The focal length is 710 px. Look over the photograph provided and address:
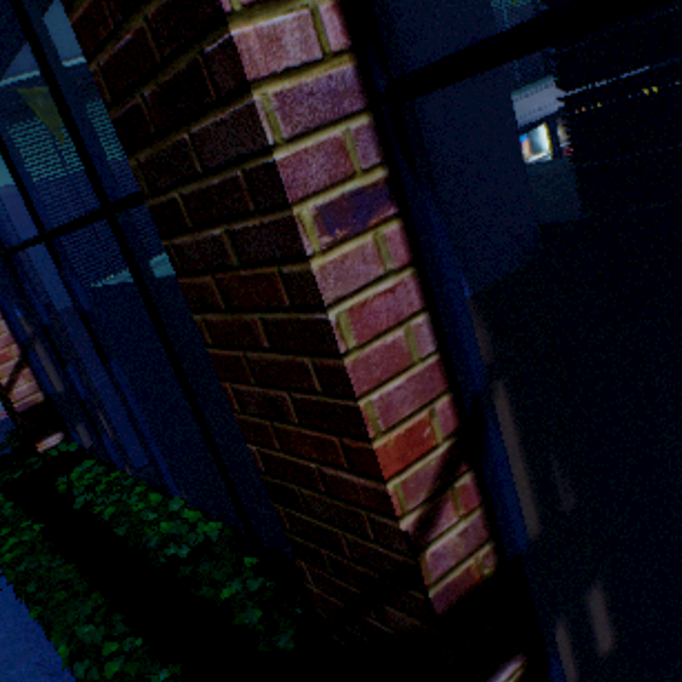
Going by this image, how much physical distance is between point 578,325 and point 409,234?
23.6 inches

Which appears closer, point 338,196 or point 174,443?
point 338,196

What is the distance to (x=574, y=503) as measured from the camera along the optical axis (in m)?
2.12

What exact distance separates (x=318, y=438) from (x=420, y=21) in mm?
981

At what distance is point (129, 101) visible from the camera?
1.87 m

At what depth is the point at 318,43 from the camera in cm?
155

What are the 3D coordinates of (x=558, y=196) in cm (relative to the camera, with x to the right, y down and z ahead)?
(62, -40, 224)

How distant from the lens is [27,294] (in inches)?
194

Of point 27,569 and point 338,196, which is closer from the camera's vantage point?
point 338,196

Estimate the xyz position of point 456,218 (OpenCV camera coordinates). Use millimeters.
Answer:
(267, -274, 1796)

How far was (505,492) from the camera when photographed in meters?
1.87

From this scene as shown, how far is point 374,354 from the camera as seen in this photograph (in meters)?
1.66

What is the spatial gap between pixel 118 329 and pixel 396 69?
387cm

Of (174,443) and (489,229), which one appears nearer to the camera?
(489,229)

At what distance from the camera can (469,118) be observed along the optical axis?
1809 millimetres

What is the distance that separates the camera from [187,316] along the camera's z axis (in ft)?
13.1

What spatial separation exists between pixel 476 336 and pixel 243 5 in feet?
2.97

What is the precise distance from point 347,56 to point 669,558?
1603 millimetres

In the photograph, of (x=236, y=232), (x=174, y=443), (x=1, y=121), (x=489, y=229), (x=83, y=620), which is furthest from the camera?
(x=174, y=443)

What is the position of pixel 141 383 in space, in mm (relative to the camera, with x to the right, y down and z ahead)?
(-1499, 334, 5202)

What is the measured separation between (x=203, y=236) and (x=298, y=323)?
0.39 m

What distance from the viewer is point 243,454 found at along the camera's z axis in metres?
4.25

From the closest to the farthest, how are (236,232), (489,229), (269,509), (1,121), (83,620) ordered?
(236,232), (489,229), (83,620), (1,121), (269,509)
